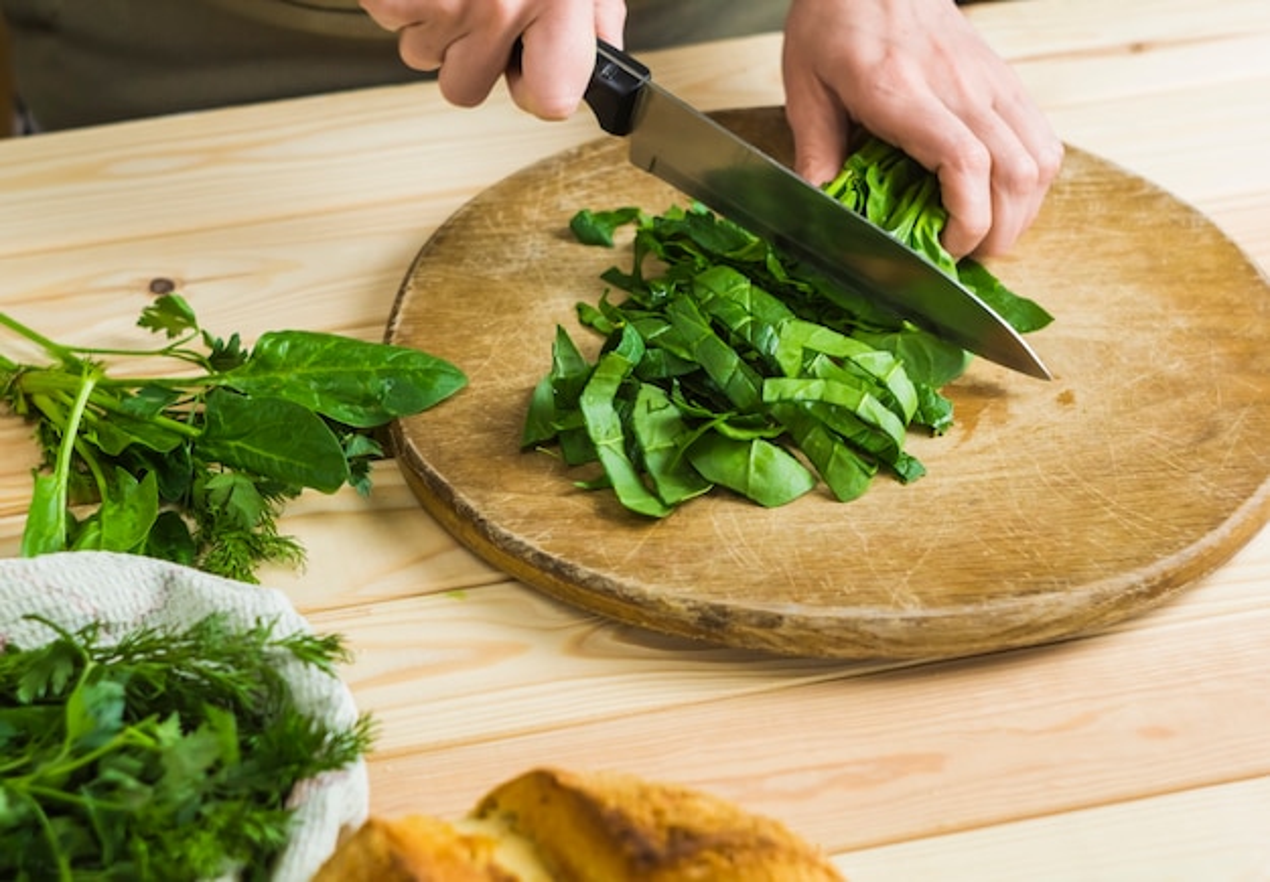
Question: Which of the two, the kitchen knife or the surface at (1041, 15), is further from the camera?
Answer: the surface at (1041, 15)

Question: what depth is the green leaf seen at (345, 376) at
Answer: 86.8 centimeters

Question: Give me the depth of the surface at (132, 57).
Answer: 114.9 centimeters

Question: In this image, which is closer: the surface at (1096, 497) or the surface at (274, 700)?
Answer: the surface at (274, 700)

Question: Estimate the true distance between the kitchen knife seen at (792, 211) and the surface at (274, 700).
Answer: 30.4 centimeters

Question: need distance the green leaf seen at (345, 376) to the surface at (132, 57)
Answer: 35.0 centimeters

